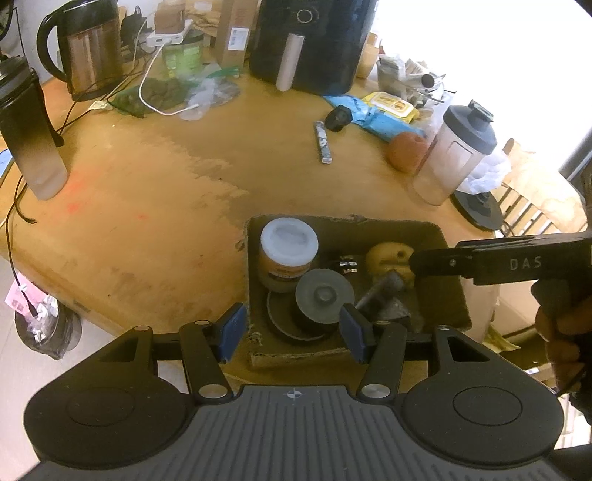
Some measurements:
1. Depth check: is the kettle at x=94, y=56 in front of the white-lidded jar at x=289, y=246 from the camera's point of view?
No
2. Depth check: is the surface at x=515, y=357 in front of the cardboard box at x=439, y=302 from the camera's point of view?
No
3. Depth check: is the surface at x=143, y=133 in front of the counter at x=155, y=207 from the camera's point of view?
No
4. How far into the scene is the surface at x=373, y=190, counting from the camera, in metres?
0.430 metres
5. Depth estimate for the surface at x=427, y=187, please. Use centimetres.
40.2 centimetres
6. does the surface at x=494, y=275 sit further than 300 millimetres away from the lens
No
